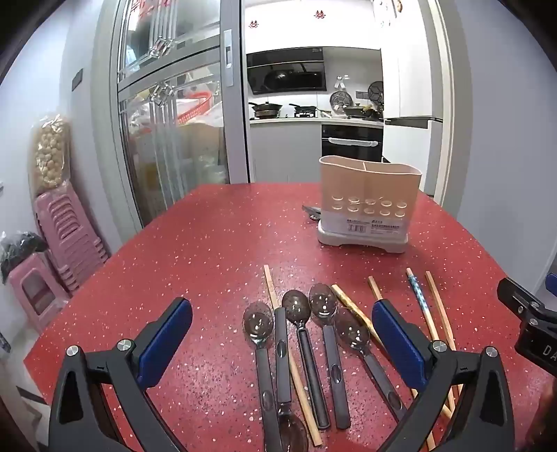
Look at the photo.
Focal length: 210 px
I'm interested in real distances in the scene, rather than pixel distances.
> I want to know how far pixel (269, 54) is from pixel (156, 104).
roughly 175.8 cm
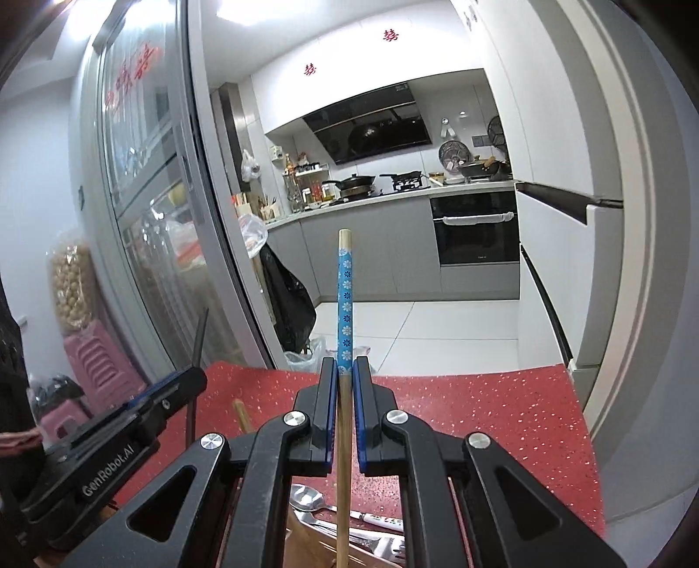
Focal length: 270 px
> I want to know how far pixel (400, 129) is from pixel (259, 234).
roughly 173.8 cm
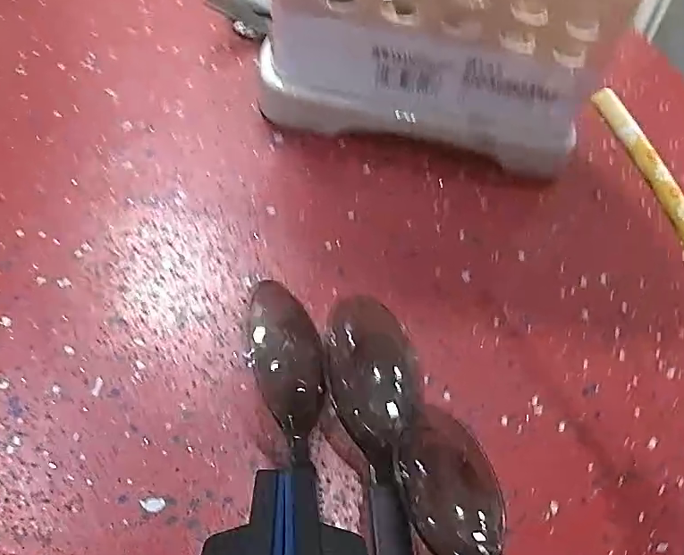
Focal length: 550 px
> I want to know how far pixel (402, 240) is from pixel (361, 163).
roughly 4.7 cm
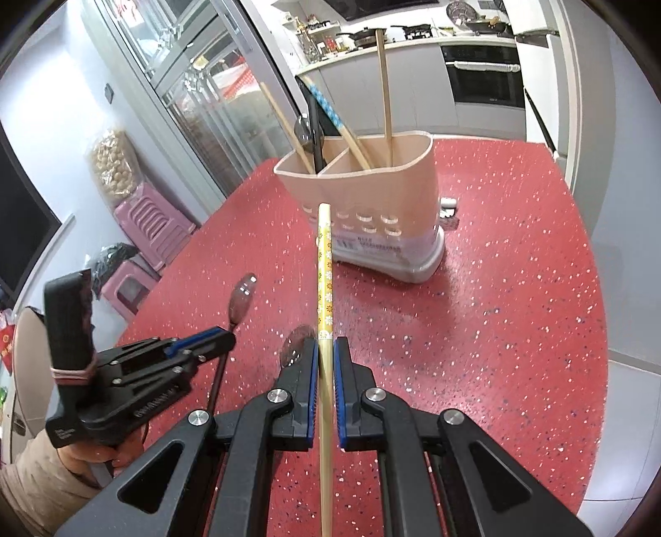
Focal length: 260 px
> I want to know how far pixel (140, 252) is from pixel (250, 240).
roughly 128.2 cm
